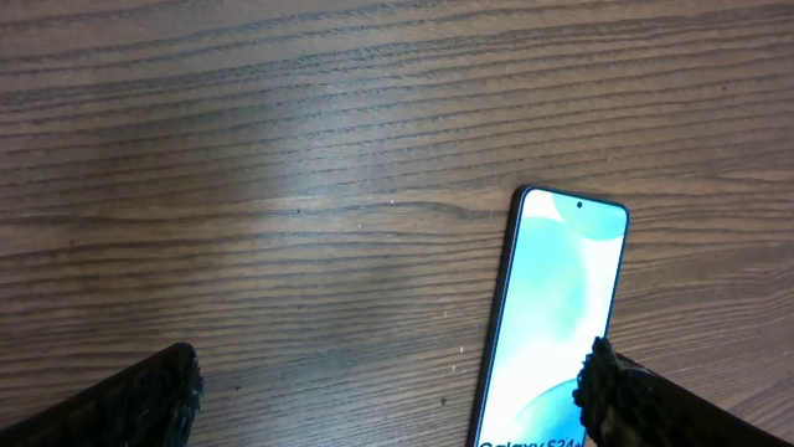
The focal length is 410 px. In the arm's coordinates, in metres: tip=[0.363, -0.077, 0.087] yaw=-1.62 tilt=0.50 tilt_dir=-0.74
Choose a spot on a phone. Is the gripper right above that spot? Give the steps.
Phone: pixel (566, 227)
Where the gripper would land: (326, 282)
Offset right in the image ≈ 0.128 m
Offset up in the image ≈ 0.024 m
Image right, in the arm's axes = (cos(yaw), sin(yaw)) = (cos(-1.62), sin(-1.62)) = (-0.049, -0.999)
Image up, in the arm's axes = (-sin(yaw), cos(yaw)) = (0.999, -0.049)
Move = offset right × image right + offset up × image up = 0.128 × (-0.049, -0.999) + 0.024 × (0.999, -0.049) = (0.018, -0.129) m
Target = tip + move = (0.363, -0.077) + (0.018, -0.129) = (0.381, -0.206) m
Distance to move = √(0.018² + (-0.129)²) = 0.130 m
Lined up (within 0.02 m)? 0.130 ≥ 0.02, so no
